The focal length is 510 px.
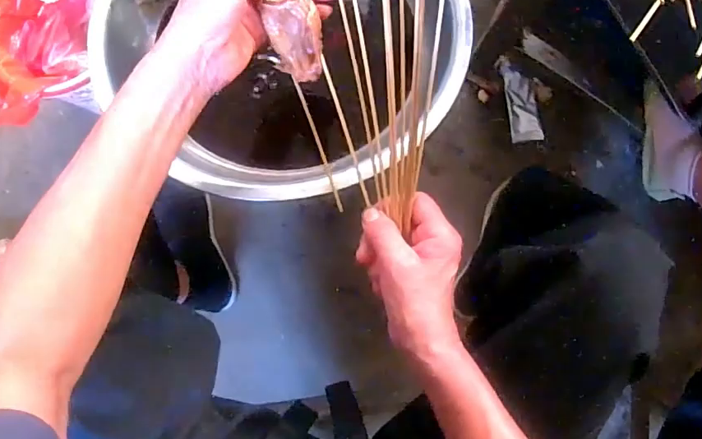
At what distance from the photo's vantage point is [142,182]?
0.990 ft

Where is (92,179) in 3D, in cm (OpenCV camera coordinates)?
(-15.3, -2.7, 27.4)

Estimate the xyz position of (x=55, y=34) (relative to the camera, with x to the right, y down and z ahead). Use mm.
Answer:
(-403, -277, 592)

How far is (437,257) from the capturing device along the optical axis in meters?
0.360

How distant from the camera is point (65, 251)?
258mm

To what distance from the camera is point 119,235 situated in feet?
0.956

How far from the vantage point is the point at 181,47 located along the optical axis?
0.301m

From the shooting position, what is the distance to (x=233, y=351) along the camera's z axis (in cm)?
77.5

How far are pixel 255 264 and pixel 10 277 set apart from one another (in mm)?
560

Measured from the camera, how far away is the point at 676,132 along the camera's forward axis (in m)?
0.583

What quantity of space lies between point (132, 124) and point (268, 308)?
1.746 feet

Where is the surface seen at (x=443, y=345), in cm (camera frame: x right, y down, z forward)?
(6.8, 8.9, 35.1)

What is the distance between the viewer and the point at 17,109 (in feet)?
1.817

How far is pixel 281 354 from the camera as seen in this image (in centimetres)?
76.9

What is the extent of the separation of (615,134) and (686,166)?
228mm
